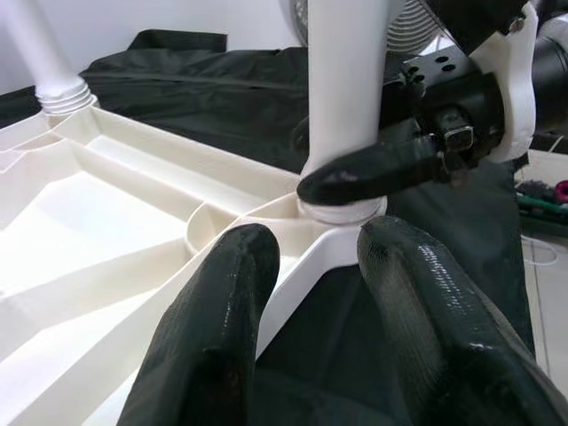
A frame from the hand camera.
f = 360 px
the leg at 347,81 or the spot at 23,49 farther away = the spot at 23,49
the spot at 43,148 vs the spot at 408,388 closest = the spot at 408,388
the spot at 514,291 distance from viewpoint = 8.3 in
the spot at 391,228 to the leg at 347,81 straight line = 4.1 in
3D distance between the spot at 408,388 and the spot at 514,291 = 7.1 in
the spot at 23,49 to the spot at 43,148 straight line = 4.2 in
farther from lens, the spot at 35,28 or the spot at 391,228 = the spot at 35,28
